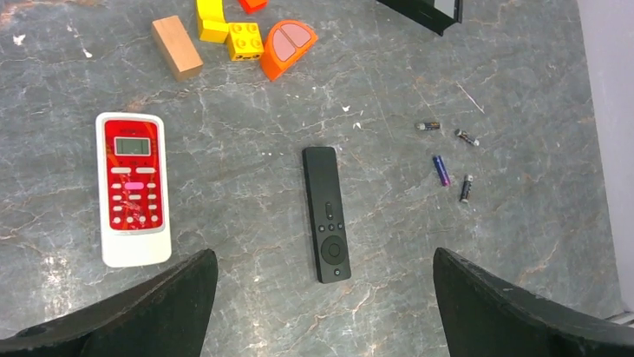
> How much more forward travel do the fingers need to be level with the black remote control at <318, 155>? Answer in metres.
That'd be 0.230 m.
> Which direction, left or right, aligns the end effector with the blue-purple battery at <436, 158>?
Right, I think.
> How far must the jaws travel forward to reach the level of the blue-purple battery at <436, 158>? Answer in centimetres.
Approx. 30.0 cm.
